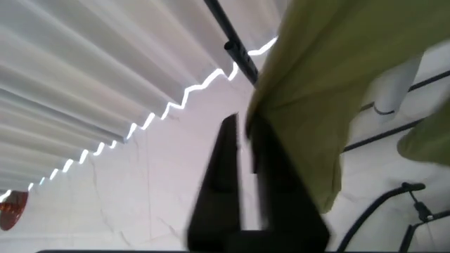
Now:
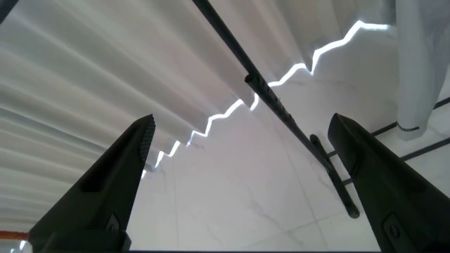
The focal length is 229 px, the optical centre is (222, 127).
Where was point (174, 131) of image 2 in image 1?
[149, 103]
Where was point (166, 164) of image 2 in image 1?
[140, 137]
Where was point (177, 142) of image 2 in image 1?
[152, 114]
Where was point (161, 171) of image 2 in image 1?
[134, 142]
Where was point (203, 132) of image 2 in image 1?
[179, 104]
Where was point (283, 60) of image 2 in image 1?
[264, 29]
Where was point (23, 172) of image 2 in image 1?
out of view
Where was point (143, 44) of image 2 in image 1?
[109, 1]
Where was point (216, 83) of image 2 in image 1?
[193, 52]
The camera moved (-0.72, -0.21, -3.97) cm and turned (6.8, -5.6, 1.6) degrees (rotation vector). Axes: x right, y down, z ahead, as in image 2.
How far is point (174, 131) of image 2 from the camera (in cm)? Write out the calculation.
In image 1: (149, 103)
Lens distortion: small
Without the rotation = (149, 103) rotated by (-6.8, 5.6, -1.6) degrees = (173, 132)
Shift in x = 173 - 174 = -1 px, too small to triangulate
Depth ≈ 143.0 cm
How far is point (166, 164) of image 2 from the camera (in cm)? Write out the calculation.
In image 1: (140, 137)
Lens distortion: small
Without the rotation = (140, 137) rotated by (-6.8, 5.6, -1.6) degrees = (164, 166)
Shift in x = 164 - 166 = -2 px, too small to triangulate
Depth ≈ 160.7 cm
